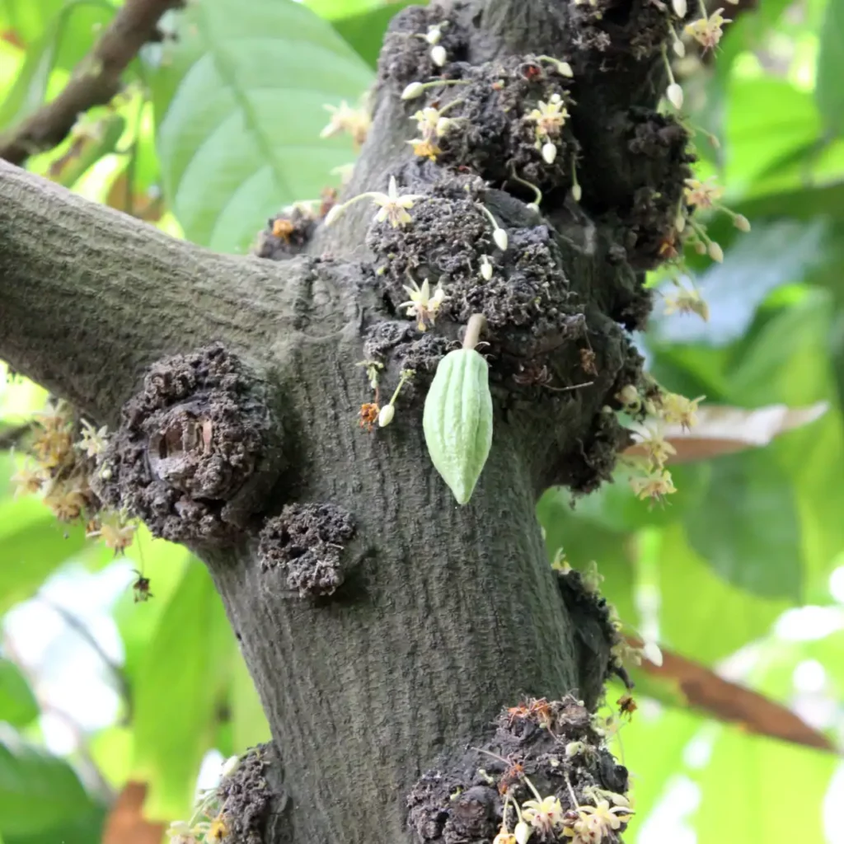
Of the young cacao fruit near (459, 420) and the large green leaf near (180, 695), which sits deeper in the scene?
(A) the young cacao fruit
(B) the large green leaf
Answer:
B
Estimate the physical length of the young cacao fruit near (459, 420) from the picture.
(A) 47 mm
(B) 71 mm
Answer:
A
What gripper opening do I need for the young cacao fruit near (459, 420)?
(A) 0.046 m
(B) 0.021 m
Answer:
B
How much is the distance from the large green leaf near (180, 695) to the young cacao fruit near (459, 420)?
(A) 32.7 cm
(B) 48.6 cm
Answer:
A
